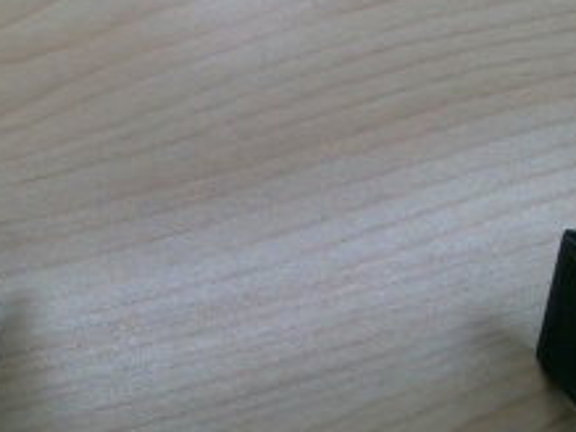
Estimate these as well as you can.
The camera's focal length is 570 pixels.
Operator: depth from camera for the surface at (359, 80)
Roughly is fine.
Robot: Somewhere near 12 centimetres.
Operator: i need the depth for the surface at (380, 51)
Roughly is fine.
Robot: Depth: 13 centimetres.
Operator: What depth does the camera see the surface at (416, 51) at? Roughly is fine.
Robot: 13 centimetres or so.
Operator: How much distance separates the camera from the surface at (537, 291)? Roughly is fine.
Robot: Looks like 11 centimetres.
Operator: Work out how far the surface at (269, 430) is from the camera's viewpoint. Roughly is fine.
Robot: Estimated at 9 centimetres.
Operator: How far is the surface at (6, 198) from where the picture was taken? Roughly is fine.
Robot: I'd estimate 10 centimetres.
